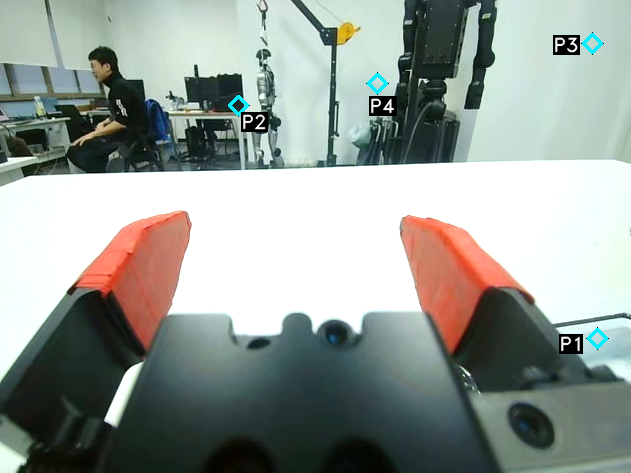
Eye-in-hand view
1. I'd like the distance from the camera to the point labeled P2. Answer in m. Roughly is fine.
roughly 2.8 meters
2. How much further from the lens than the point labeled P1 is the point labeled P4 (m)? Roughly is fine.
roughly 2.2 meters
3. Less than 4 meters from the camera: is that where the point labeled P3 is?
yes
